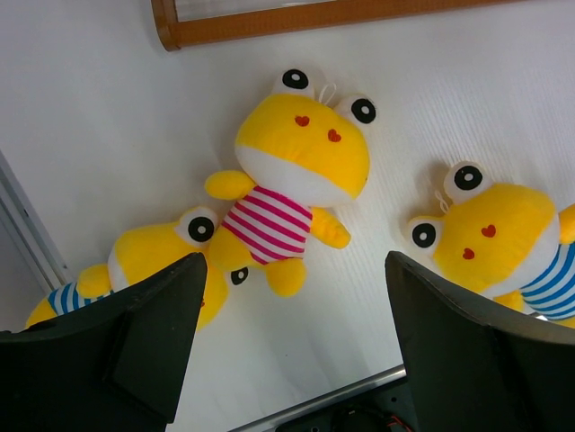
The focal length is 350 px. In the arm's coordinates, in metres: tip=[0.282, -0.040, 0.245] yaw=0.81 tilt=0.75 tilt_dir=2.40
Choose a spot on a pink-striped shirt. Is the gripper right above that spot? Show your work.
Pink-striped shirt: at (270, 222)
Where the gripper would land: (300, 215)
Offset right in the picture ≈ -0.026 m
Offset up in the picture ≈ -0.006 m
Picture right, in the arm's axes = (cos(yaw), sin(yaw)) = (cos(0.81), sin(0.81)) = (0.689, 0.724)
Picture up, in the arm's axes = (-sin(yaw), cos(yaw)) = (-0.724, 0.689)
Move = offset right × picture right + offset up × picture up = -0.026 × (0.689, 0.724) + (-0.006) × (-0.724, 0.689) = (-0.014, -0.023) m
Target = tip + move = (0.282, -0.040) + (-0.014, -0.023) = (0.268, -0.063) m
Length of the move = √((-0.014)² + (-0.023)²) = 0.027 m
Lined up (within 0.02 m)? 0.027 ≥ 0.02, so no
